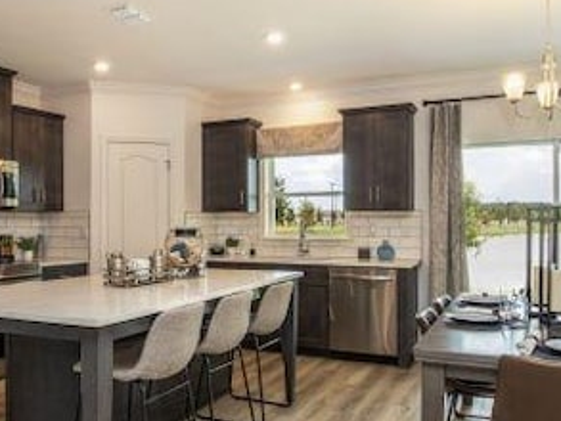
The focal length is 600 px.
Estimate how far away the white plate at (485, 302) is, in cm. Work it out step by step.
Edge pixels: (457, 298), (508, 303)
True span ≈ 30.6 cm
Span in pixels = √((508 - 457)² + (303 - 298)²) = 51 px
Depth = focal length × true span / span in pixels = 600 × 30.6 / 51 = 360.0 cm
